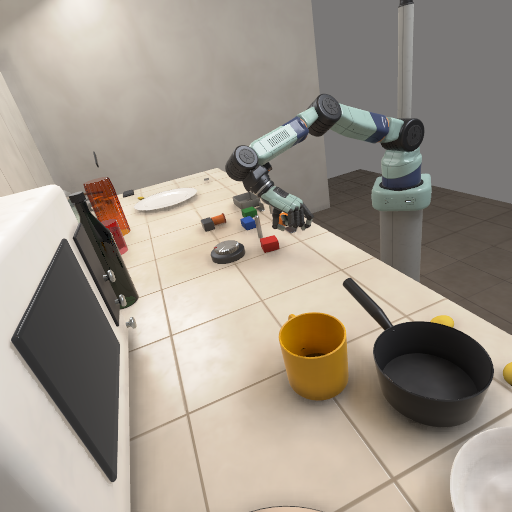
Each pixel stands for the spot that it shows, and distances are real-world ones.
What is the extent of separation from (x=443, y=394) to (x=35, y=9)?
2.902 m

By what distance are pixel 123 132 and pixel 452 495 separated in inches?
107.97

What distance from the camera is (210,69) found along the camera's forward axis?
2.527 meters

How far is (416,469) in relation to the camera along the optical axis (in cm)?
39.7

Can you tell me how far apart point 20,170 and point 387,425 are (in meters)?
2.061

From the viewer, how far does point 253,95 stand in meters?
2.709

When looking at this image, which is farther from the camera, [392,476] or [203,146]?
[203,146]

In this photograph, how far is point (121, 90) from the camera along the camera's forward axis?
2.377 meters

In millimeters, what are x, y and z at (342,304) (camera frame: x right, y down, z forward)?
(187, 105, 701)

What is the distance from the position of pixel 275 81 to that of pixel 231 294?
8.131 ft

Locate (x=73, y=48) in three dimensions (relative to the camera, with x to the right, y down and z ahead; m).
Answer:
(-1.234, -1.403, 2.194)

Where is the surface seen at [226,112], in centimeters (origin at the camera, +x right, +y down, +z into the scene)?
(-24.4, -118.8, 268.6)

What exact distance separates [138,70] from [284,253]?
216.3 cm

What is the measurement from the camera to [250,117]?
9.081 feet

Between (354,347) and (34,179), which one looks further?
(34,179)

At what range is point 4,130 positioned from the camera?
1715 millimetres

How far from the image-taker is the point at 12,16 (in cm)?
203.4

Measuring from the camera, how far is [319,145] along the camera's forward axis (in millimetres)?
3086

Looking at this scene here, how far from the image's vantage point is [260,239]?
3.306 feet

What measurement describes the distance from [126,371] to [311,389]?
0.349 meters

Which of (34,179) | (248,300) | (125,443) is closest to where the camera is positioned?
(125,443)

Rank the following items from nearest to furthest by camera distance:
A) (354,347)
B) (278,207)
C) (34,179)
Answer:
(354,347)
(278,207)
(34,179)

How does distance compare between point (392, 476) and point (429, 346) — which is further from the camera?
point (429, 346)
